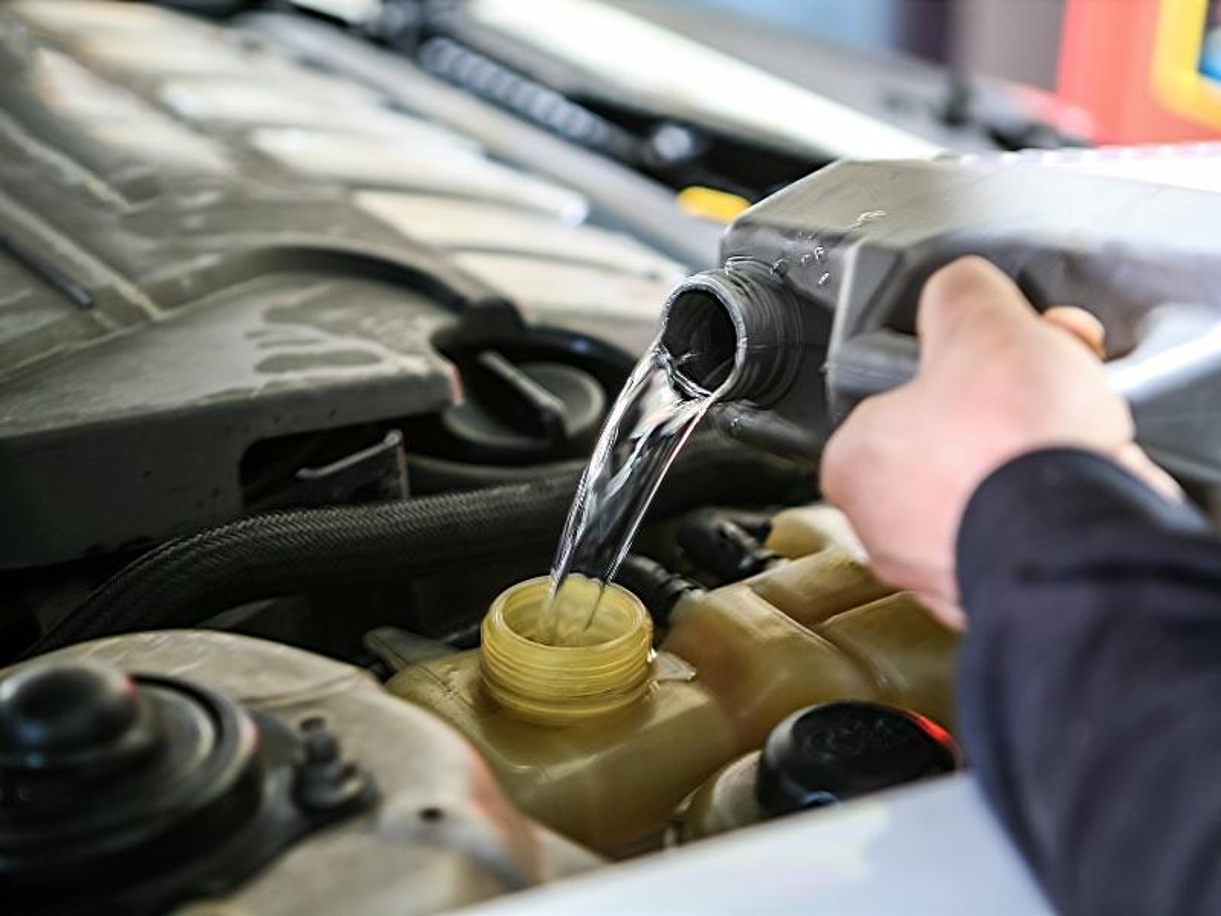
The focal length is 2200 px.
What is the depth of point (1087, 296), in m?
0.799
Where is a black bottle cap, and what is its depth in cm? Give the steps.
Location: (847, 754)
Edge pixels: (759, 771), (948, 735)
Span in the image = √((948 - 759)² + (771 - 735)²) = 192 px
Real span ≈ 6.8 cm
Distance from the camera = focal length · real span / span in the image = 2200 · 6.8 / 192 = 77.9 cm
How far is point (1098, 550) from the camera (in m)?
0.630
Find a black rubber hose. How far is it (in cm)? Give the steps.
Location: (391, 544)
Edge pixels: (25, 654), (806, 470)
Span in the image = √((806 - 25)² + (654 - 470)²) = 802 px
Real span ≈ 33.6 cm
Distance from the camera = focal length · real span / span in the image = 2200 · 33.6 / 802 = 92.2 cm
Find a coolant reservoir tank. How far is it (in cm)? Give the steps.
Location: (676, 696)
Edge pixels: (393, 692), (942, 628)
Span in the image = √((942 - 393)² + (692 - 628)²) = 553 px
Real span ≈ 21.4 cm
Distance from the camera = focal length · real span / span in the image = 2200 · 21.4 / 553 = 85.1 cm
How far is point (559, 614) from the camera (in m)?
0.860
